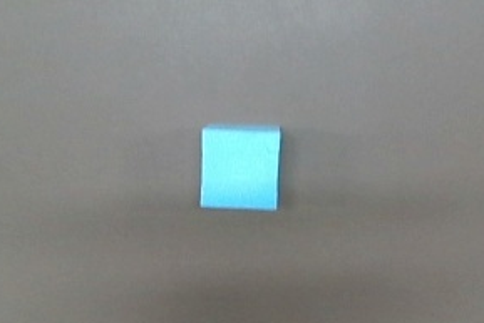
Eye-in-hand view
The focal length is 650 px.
The physical width of the small matte sky-blue cube comes out to 6.3 cm.
The distance between the lens and the small matte sky-blue cube is 53.3 cm.
